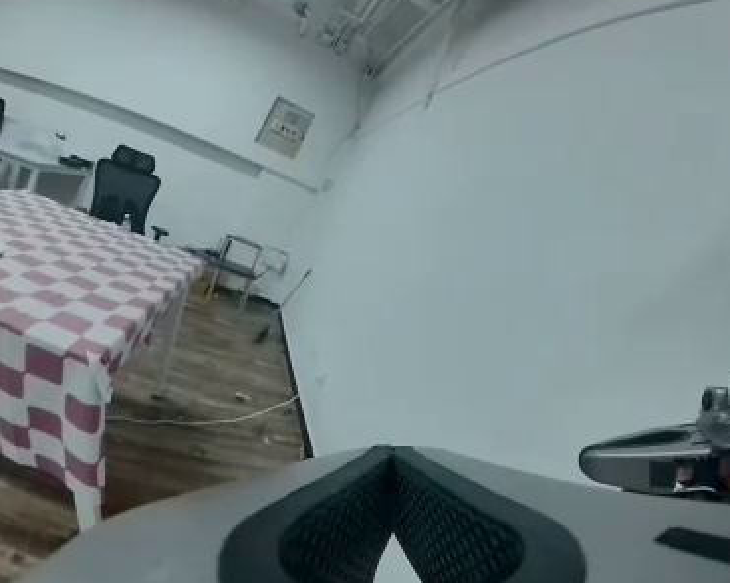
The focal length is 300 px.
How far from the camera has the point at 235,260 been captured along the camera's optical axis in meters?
3.164

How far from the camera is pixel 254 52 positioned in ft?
8.693

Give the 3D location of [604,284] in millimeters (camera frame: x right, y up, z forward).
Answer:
(509, 19, 534)

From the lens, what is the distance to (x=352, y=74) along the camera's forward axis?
10.009 feet

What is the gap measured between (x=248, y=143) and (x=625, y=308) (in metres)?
3.417

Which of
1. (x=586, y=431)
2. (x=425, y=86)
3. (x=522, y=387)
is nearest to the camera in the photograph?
(x=586, y=431)

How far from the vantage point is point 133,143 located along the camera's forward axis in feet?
8.276

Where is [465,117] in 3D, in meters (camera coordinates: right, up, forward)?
(0.461, 0.827, 1.270)

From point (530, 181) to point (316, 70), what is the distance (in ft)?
10.397

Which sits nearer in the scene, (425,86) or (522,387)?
(522,387)

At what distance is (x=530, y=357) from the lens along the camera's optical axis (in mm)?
640

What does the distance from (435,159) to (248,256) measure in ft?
7.965

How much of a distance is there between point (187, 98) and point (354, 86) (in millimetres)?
1798

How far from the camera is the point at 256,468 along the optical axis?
122.2 cm

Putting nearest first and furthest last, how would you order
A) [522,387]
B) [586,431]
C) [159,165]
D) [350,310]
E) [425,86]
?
1. [586,431]
2. [522,387]
3. [350,310]
4. [425,86]
5. [159,165]

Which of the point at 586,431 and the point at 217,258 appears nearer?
the point at 586,431

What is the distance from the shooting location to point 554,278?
2.139 feet

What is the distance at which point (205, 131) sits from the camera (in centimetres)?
274.7

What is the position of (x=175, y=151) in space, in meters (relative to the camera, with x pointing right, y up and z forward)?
(-1.956, 1.442, 2.708)

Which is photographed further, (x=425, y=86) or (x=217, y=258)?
(x=217, y=258)

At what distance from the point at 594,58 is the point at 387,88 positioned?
2.454 metres

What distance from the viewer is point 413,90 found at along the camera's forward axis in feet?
6.640

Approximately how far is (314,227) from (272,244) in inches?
23.27
